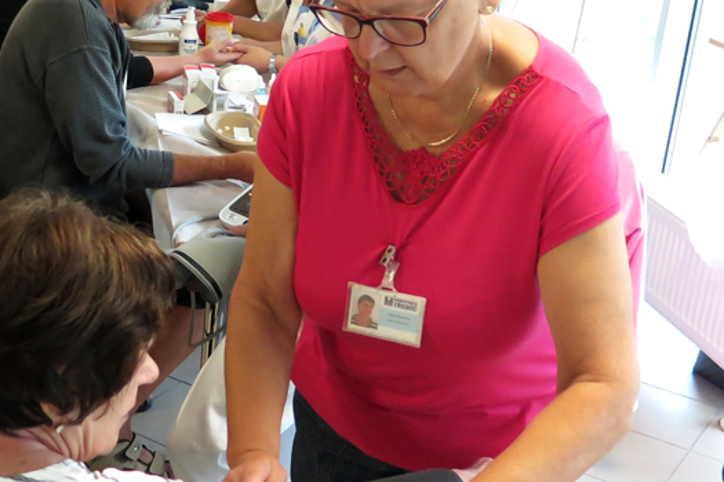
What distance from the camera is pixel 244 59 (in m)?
3.71

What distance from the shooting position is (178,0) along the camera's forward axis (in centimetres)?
470

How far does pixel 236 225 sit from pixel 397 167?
113 cm

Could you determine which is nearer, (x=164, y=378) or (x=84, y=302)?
(x=84, y=302)

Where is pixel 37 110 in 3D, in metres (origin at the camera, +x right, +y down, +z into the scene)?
(-0.85, -0.34, 2.72)

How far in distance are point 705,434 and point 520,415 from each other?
2.23 m

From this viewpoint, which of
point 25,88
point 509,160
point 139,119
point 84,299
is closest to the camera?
point 84,299

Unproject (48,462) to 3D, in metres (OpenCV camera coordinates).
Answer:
(-0.32, 0.22, 1.06)

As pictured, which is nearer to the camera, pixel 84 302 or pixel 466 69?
pixel 84 302

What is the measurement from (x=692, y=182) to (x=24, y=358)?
3248mm

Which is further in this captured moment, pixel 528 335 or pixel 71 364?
pixel 528 335

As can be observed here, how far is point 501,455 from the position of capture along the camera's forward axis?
1226 millimetres

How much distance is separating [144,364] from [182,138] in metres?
1.88

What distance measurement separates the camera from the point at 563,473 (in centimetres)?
123

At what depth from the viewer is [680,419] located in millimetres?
3512

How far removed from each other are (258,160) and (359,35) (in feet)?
0.92

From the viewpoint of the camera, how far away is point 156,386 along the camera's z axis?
3.22 m

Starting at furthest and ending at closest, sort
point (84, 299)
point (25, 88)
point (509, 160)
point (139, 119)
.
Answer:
point (139, 119), point (25, 88), point (509, 160), point (84, 299)

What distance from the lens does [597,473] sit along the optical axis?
10.5 ft

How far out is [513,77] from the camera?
130 centimetres

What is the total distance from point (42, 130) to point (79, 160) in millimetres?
153

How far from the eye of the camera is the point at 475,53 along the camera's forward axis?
4.33ft

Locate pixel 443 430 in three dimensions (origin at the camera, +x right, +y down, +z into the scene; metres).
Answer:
(0.10, 0.25, 1.41)
